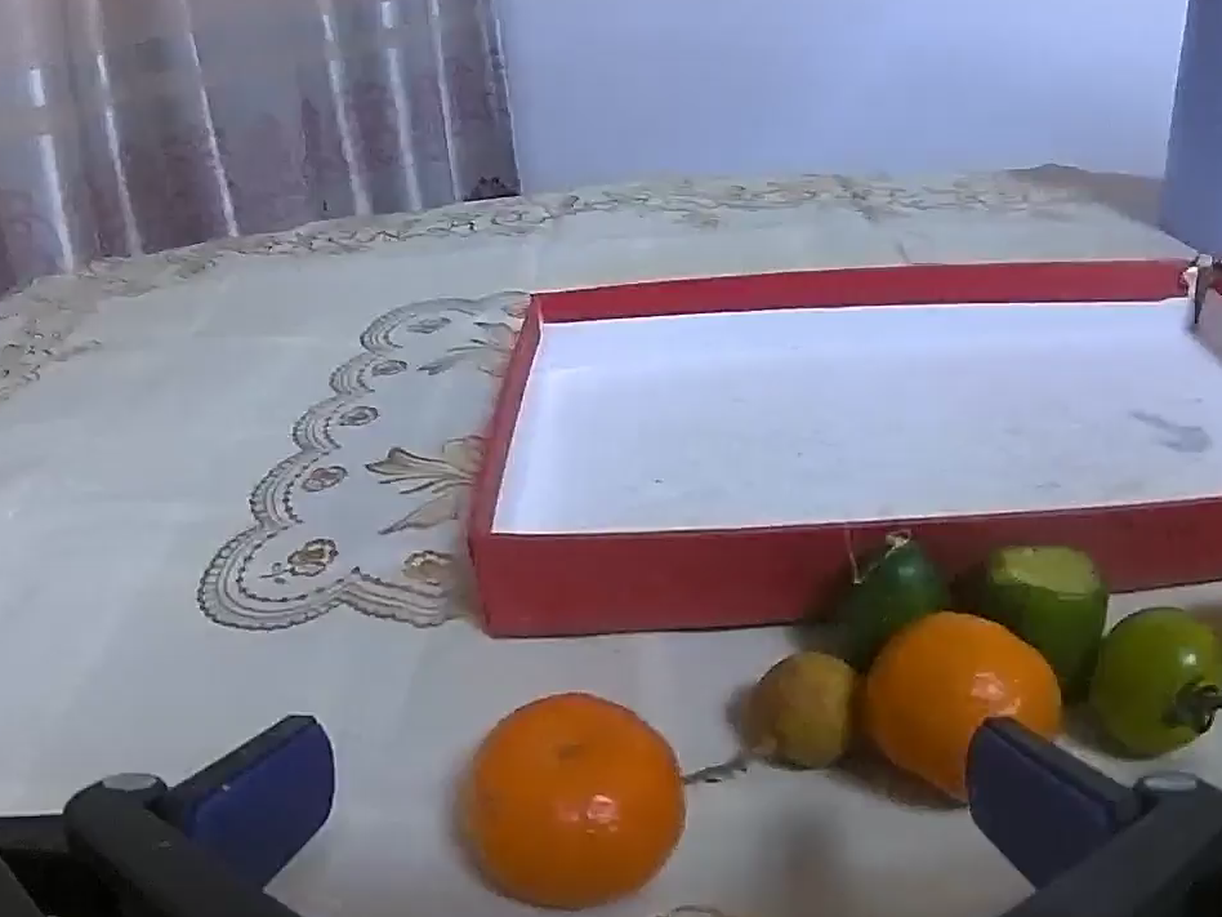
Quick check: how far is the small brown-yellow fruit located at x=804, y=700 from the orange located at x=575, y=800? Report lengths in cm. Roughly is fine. 6 cm
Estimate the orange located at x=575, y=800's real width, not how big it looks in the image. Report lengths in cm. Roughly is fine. 4 cm
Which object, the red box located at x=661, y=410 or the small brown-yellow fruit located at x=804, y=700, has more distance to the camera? the red box
